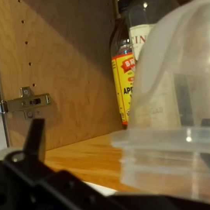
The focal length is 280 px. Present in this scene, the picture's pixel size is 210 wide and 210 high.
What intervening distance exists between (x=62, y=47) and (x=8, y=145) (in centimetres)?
17.6

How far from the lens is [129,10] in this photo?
292 millimetres

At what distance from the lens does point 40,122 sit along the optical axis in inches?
5.78

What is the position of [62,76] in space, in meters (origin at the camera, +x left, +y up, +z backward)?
(0.067, 0.045, -0.445)

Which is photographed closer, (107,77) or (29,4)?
(29,4)

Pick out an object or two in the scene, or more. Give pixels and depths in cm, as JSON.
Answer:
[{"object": "hinge", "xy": [26, 102], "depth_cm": 39.0}, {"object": "wooden shelf", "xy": [85, 156], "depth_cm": 34.6}]

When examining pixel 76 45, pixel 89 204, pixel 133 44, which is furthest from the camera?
pixel 76 45

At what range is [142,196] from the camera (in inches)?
3.90

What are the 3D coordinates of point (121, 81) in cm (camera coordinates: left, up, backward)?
(-2.1, 3.1, -37.1)

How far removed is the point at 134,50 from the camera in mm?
291

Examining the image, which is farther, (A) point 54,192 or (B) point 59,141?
(B) point 59,141

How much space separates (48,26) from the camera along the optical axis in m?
0.435

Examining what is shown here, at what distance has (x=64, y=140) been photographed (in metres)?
0.438

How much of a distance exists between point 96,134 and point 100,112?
0.123 ft

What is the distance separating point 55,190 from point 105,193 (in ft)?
0.473

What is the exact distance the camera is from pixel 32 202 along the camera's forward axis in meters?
0.097

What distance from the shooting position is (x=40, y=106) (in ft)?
1.340

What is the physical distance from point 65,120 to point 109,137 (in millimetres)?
74
